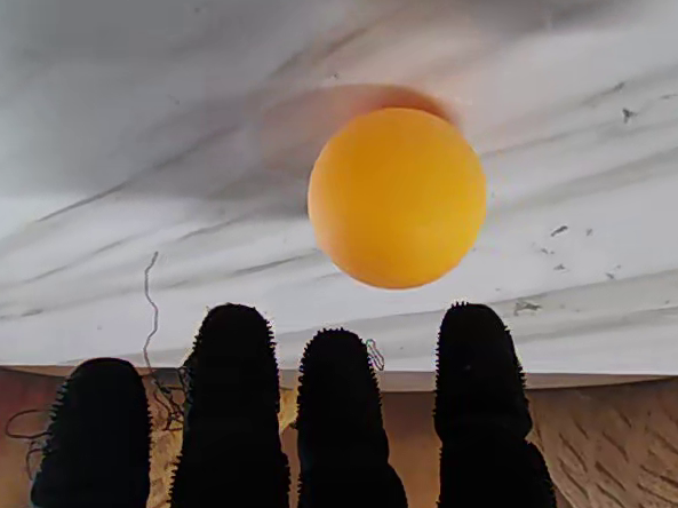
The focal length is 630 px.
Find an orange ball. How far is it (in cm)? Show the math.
Position in the image: (397, 182)
Endpoints: (396, 109), (396, 288)
Span in the image = 288 - 109 = 179 px
True span ≈ 3.7 cm
Distance from the camera = focal length * true span / span in the image = 630 * 3.7 / 179 = 13.0 cm
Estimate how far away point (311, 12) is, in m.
0.114
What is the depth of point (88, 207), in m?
0.192
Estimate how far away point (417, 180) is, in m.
0.124
